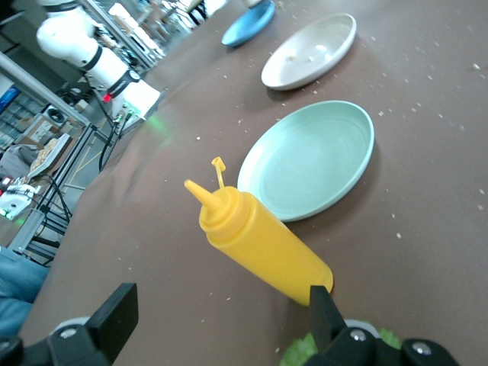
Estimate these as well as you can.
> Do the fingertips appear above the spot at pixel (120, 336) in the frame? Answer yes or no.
Yes.
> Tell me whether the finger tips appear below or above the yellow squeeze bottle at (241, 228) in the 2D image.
Below.
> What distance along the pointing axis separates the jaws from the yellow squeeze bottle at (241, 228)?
Approximately 1.6 in.
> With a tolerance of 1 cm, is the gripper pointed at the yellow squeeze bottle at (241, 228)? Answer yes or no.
No
